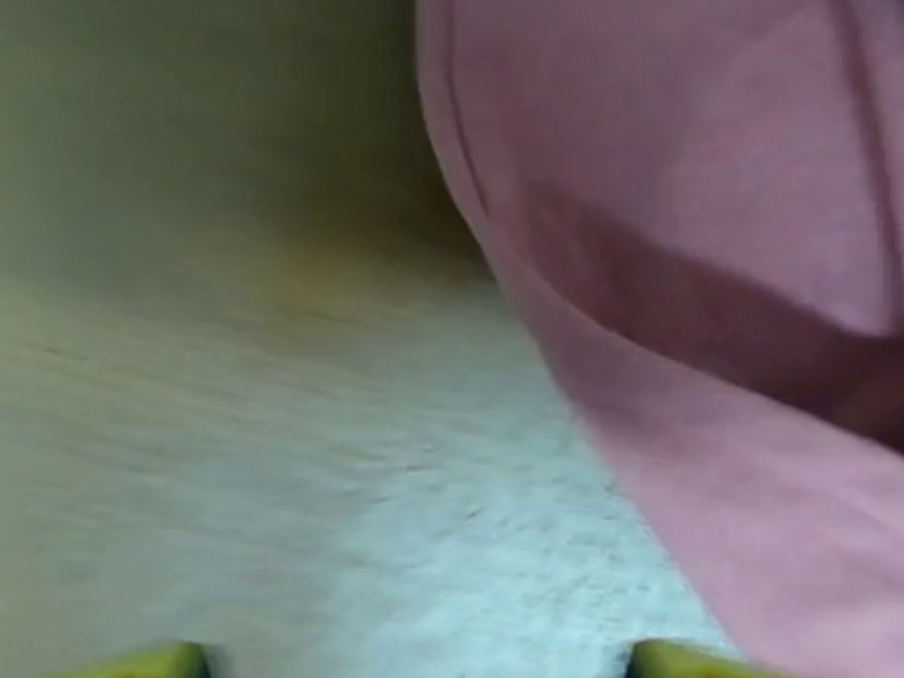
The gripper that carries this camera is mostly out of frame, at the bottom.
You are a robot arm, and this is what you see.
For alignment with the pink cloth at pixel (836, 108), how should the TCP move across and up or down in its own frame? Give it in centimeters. In the gripper's frame, pointing the fingers straight at the pink cloth at pixel (836, 108) calls for a shift of 6.4 centimeters right and 5.2 centimeters up.
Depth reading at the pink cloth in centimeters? Maybe 11.9 centimeters.
